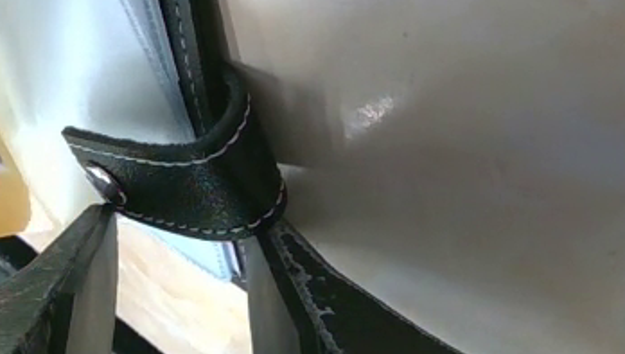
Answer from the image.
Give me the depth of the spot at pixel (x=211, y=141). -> 119 mm
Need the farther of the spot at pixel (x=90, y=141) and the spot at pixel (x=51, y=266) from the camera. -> The spot at pixel (x=90, y=141)
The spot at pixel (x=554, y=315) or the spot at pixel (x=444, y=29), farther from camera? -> The spot at pixel (x=554, y=315)
